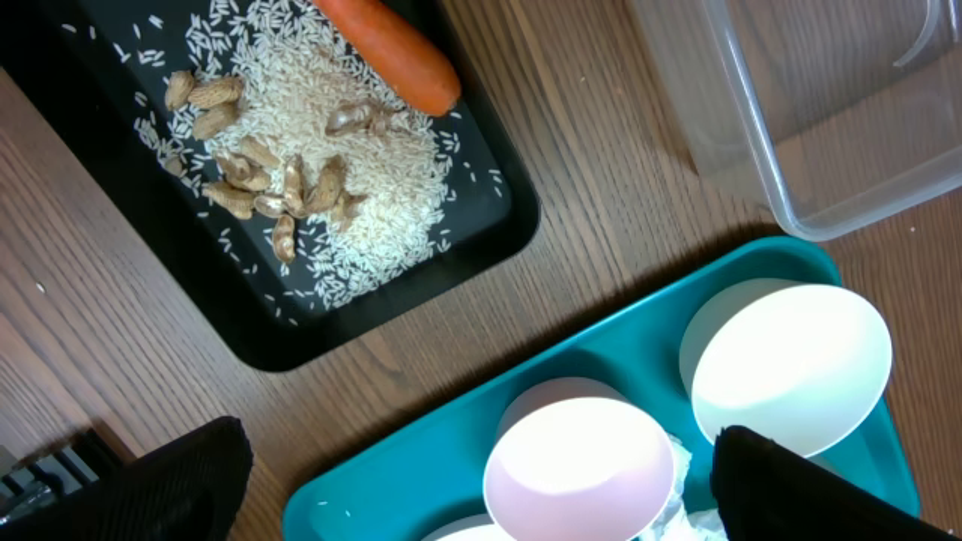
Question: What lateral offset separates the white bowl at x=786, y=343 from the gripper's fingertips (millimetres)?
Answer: Should be 201 millimetres to the right.

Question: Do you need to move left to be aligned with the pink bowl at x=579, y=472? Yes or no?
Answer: No.

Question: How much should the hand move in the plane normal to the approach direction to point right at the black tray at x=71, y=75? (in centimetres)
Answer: It's 20.8 centimetres to the left and 5.4 centimetres up in the gripper's frame.

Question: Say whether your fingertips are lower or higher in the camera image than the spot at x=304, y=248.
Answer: In the camera image, the fingertips appear lower than the spot at x=304, y=248.

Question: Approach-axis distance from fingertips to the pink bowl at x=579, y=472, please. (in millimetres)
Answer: Approx. 179 millimetres.

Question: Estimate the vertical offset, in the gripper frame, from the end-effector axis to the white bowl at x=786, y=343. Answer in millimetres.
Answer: The TCP, moving up or down in the gripper's own frame to center on the white bowl at x=786, y=343, needs to go 111 millimetres down.

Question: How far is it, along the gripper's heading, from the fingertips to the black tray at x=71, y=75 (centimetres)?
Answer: Estimated 19.3 centimetres.

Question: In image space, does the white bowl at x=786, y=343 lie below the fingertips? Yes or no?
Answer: No.

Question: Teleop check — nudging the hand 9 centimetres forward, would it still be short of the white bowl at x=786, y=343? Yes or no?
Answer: Yes.

